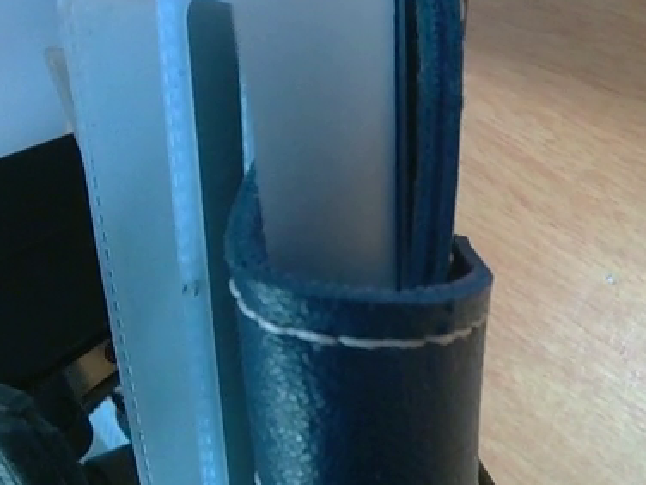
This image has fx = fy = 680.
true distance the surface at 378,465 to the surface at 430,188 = 2.4cm
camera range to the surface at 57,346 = 15.9cm
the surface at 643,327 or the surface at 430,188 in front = the surface at 430,188
